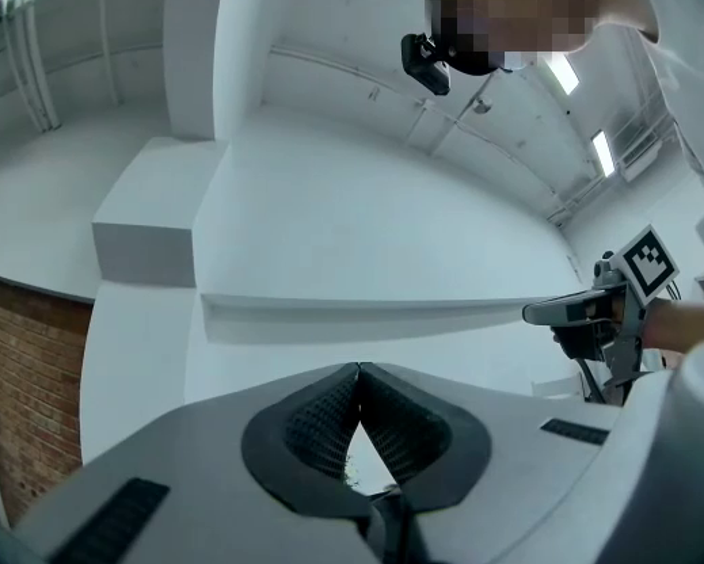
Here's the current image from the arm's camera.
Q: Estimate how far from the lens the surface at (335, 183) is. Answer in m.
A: 1.22
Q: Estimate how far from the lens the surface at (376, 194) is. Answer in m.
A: 1.32
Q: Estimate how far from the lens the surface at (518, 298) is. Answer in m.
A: 1.44
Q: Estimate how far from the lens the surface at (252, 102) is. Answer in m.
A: 1.19
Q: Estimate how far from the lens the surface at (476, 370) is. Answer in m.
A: 1.18
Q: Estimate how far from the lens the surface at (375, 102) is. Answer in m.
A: 1.50
